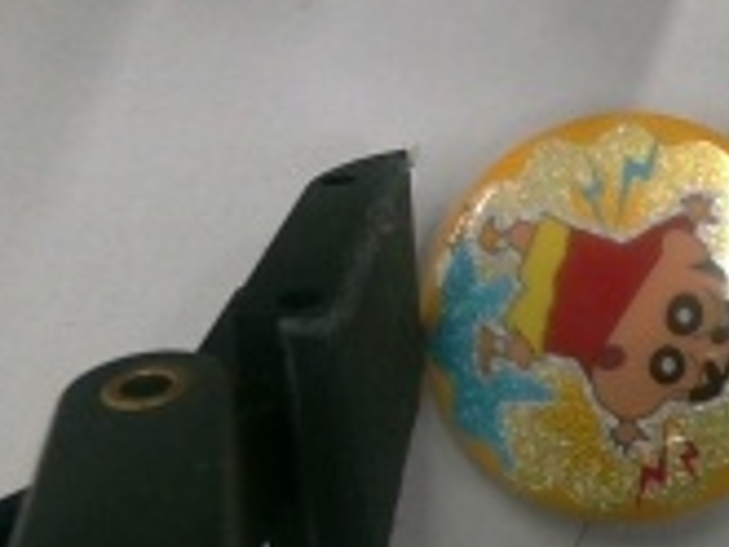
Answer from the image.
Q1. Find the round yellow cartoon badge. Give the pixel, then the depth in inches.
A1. 629,315, 4 inches

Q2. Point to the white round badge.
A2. This photo doesn't show any white round badge.

